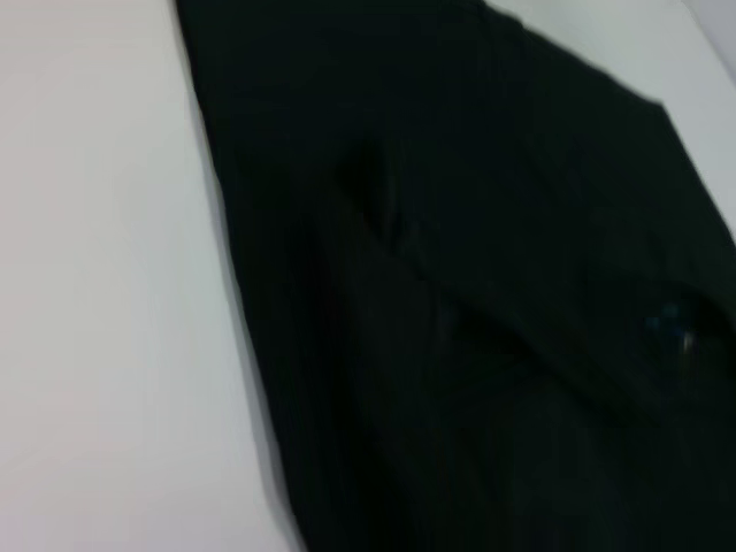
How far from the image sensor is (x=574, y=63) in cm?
56.7

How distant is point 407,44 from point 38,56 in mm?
225

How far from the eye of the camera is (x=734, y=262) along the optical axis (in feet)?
1.844

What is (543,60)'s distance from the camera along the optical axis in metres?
0.525

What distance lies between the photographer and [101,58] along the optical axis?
0.248 meters

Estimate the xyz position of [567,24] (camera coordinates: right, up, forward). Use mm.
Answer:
(174, 214, 593)

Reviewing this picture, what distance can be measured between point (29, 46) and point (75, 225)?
6.8 cm

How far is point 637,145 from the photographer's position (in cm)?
56.5

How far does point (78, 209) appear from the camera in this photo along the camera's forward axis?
21.1cm

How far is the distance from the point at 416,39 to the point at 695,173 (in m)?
0.343

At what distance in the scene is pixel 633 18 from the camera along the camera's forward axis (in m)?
0.755

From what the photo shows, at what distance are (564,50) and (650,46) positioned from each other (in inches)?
9.35

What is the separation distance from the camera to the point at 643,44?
73.0 cm

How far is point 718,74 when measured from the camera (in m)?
0.901

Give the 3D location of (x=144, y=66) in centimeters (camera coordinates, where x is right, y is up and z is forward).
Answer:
(-7.9, 7.8, 25.9)

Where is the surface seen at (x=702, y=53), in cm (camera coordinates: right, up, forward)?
(43.8, 29.0, 90.6)
